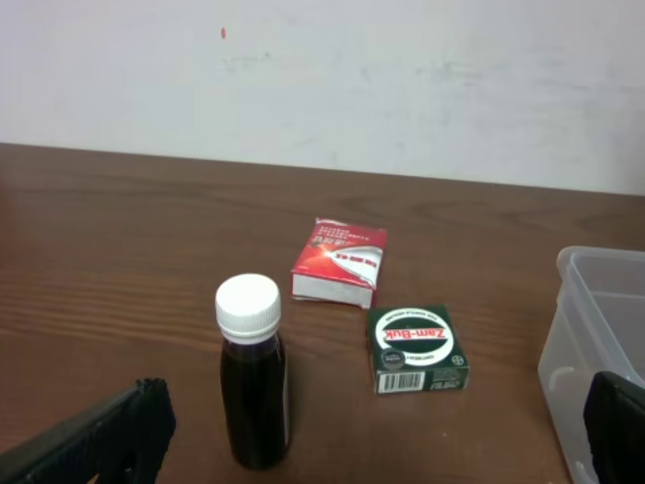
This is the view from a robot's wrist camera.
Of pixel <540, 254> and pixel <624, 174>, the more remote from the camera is pixel <624, 174>.
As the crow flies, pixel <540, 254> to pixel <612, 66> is 262 millimetres.
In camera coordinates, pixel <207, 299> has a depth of 380 millimetres.
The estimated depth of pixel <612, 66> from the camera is 493 millimetres.
